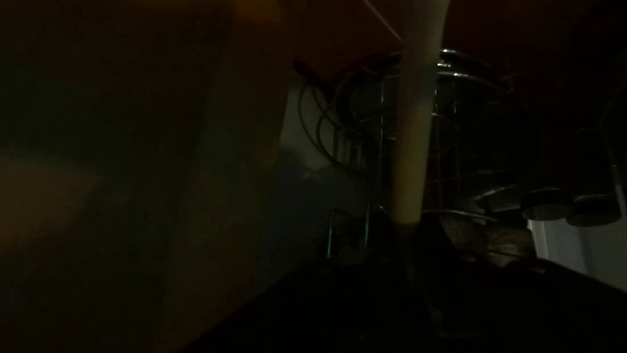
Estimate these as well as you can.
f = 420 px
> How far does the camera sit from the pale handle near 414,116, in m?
Maybe 0.130 m.
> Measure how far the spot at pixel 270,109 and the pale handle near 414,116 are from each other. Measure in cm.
Around 9.0 cm.
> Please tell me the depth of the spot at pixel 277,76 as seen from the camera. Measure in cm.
20.8 cm from the camera.
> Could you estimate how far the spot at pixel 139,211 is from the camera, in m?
About 0.147 m from the camera.
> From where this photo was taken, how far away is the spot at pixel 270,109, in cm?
20.2 cm or so.
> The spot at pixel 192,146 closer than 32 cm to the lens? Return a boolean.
True
